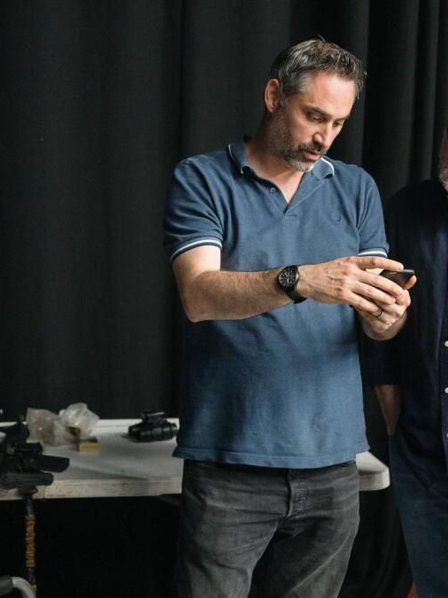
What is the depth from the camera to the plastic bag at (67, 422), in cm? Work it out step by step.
Edges: (26, 427), (99, 419)
Actual size parallel to the image plane ≈ 21.5 cm
Apparent size = √((99 − 26)² + (427 − 419)²) = 73 px
Focal length ≈ 970 px
Distance from the camera = focal length × actual size / apparent size = 970 × 21.5 / 73 = 285.7 cm
